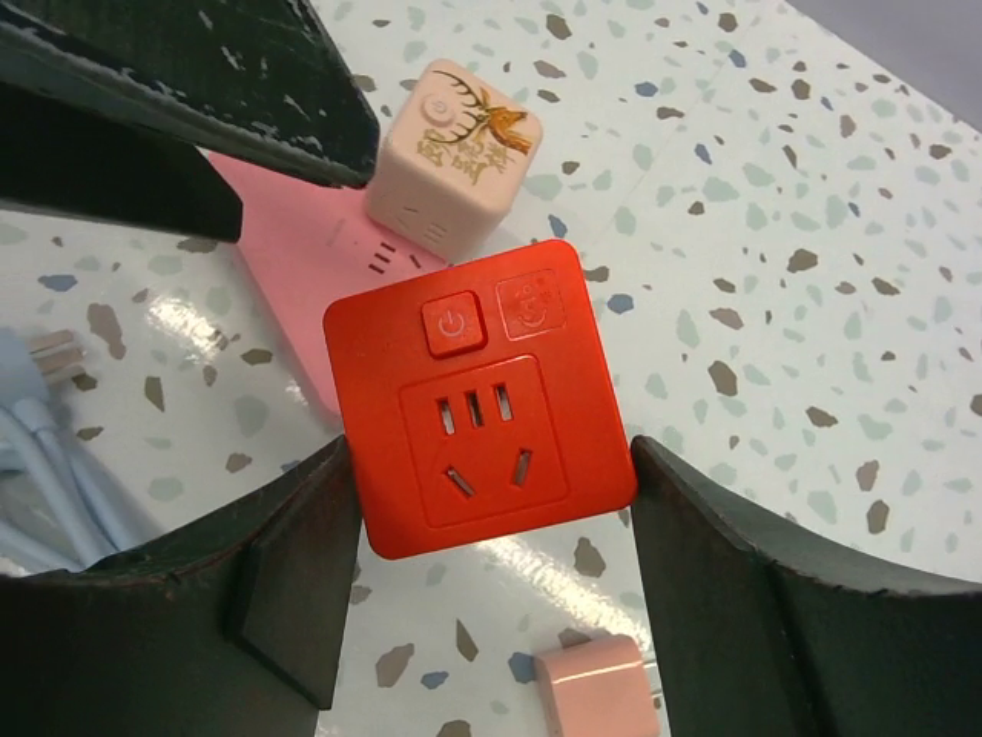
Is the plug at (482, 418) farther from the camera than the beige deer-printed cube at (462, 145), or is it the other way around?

The beige deer-printed cube

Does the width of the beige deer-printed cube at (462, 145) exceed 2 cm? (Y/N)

Y

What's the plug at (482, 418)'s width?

Roughly 5.7 cm

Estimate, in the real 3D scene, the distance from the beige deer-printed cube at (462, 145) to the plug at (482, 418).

Roughly 15.3 cm

